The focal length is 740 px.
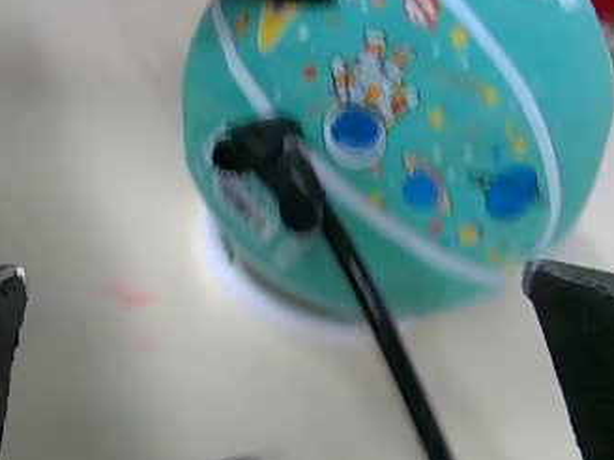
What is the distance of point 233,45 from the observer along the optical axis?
0.828 ft

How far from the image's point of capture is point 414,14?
24.0 cm

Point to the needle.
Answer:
[264, 152]

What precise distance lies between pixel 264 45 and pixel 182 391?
0.14 meters

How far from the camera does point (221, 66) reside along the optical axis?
0.26 meters

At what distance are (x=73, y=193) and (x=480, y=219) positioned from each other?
0.20 m

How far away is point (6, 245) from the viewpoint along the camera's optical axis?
311 mm

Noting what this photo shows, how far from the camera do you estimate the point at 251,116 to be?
0.25m

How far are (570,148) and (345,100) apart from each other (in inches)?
3.16

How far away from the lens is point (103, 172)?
36.8 centimetres

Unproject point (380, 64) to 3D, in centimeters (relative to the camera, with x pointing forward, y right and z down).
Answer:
(24.1, 2.3, -5.3)

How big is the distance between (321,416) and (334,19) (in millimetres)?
159

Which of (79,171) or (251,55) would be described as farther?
(79,171)

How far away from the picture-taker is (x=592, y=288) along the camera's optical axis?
91 mm

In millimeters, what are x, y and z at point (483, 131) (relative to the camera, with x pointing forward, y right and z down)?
(246, 56, -32)

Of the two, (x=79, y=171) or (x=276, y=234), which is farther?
(x=79, y=171)

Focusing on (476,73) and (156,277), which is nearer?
(476,73)

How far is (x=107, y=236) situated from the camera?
0.34 meters
